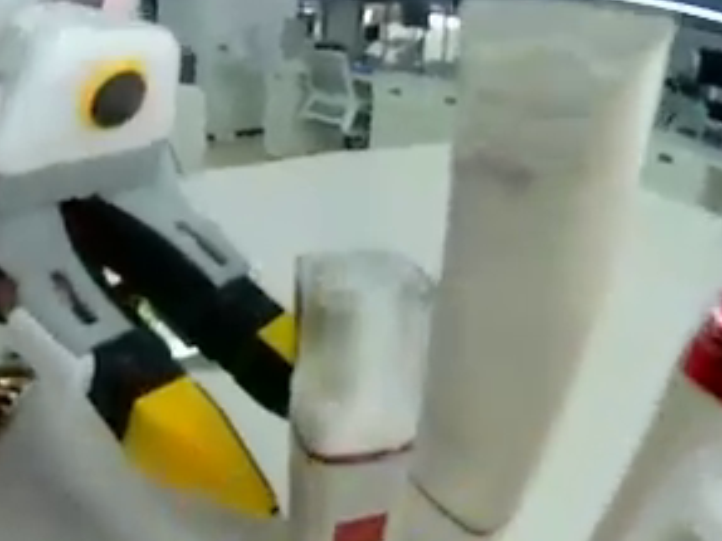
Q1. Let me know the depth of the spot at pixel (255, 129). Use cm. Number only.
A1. 460.5

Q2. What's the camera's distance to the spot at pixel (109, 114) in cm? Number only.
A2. 15.3

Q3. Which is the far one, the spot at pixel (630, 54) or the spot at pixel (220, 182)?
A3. spot at pixel (220, 182)

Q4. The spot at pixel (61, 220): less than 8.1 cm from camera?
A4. Nope.

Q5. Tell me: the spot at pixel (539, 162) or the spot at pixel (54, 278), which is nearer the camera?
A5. spot at pixel (539, 162)

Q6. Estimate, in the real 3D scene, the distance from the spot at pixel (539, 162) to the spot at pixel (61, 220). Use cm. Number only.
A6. 15.2

